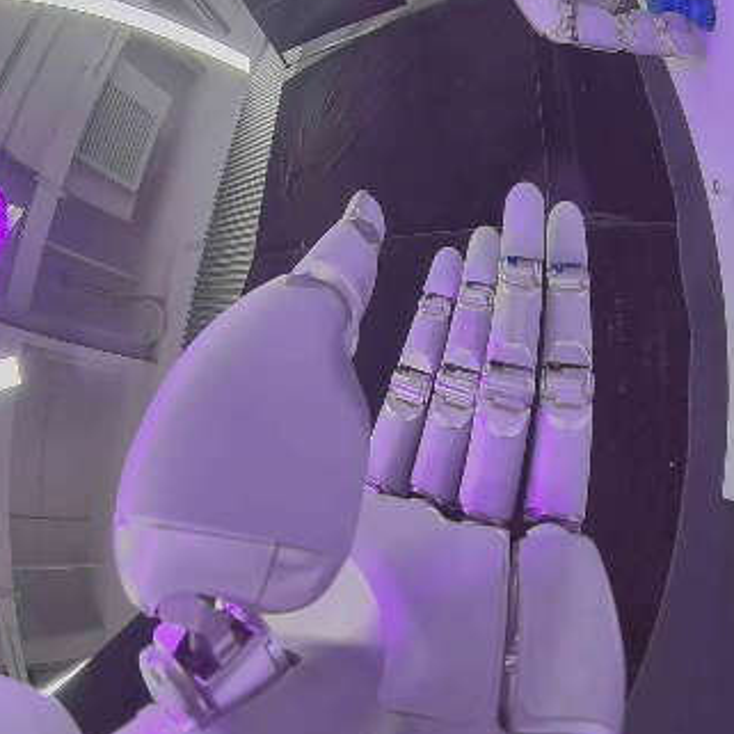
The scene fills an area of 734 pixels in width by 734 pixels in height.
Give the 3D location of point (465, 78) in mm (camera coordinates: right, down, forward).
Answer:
(302, -661, 712)

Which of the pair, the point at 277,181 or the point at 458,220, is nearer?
the point at 458,220

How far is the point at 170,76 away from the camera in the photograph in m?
1.365

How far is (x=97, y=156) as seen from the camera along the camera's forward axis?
114.3 centimetres

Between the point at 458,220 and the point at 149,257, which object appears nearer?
the point at 458,220

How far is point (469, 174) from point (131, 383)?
1950mm

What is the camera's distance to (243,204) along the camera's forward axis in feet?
4.146

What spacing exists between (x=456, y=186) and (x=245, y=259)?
88.3 cm

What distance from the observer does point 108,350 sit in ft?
4.647

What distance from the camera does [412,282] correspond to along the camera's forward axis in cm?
76.0

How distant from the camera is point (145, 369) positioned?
5.240ft

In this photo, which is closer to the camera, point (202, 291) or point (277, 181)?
point (277, 181)

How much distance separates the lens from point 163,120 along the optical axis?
141.1cm

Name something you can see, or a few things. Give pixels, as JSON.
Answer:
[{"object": "palm", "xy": [456, 449]}]

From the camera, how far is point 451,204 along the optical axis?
72.3 cm

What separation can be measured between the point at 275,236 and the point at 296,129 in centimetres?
40.0

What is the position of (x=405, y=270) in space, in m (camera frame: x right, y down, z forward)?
(0.101, -0.197, 0.775)

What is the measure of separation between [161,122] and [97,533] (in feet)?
6.548
